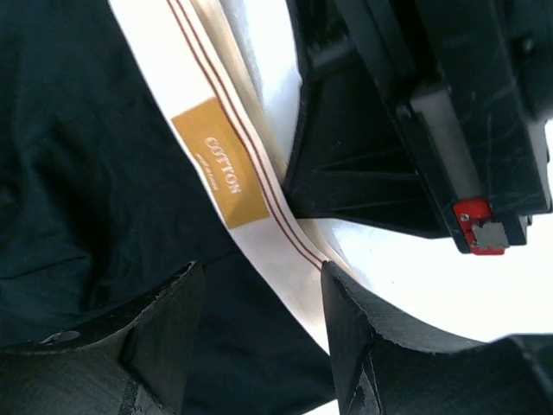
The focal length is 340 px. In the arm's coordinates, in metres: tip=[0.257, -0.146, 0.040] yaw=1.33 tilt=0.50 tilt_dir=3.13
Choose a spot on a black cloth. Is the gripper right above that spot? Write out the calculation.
Black cloth: pixel (106, 211)
Spot straight below the gripper: (268, 249)
Error right in the image ≈ -0.081 m
Error up in the image ≈ 0.015 m
Image right, in the arm's axes = (cos(yaw), sin(yaw)) = (cos(1.33), sin(1.33)) = (0.238, 0.971)
Image up, in the arm's axes = (-sin(yaw), cos(yaw)) = (-0.971, 0.238)
Move = error right × image right + error up × image up = -0.081 × (0.238, 0.971) + 0.015 × (-0.971, 0.238) = (-0.034, -0.075) m
Goal = tip + move = (0.257, -0.146) + (-0.034, -0.075) = (0.223, -0.221) m
Length of the move = √((-0.034)² + (-0.075)²) = 0.082 m
Lined up (within 0.02 m)? 0.082 ≥ 0.02, so no
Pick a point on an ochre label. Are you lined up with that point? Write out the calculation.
Ochre label: pixel (204, 129)
Spot straight below the gripper: (268, 249)
Error right in the image ≈ -0.027 m
Error up in the image ≈ 0.056 m
Image right, in the arm's axes = (cos(yaw), sin(yaw)) = (cos(1.33), sin(1.33)) = (0.238, 0.971)
Image up, in the arm's axes = (-sin(yaw), cos(yaw)) = (-0.971, 0.238)
Move = error right × image right + error up × image up = -0.027 × (0.238, 0.971) + 0.056 × (-0.971, 0.238) = (-0.061, -0.013) m
Goal = tip + move = (0.257, -0.146) + (-0.061, -0.013) = (0.196, -0.159) m
Length of the move = √((-0.061)² + (-0.013)²) = 0.062 m
Lined up (within 0.02 m)? 0.062 ≥ 0.02, so no
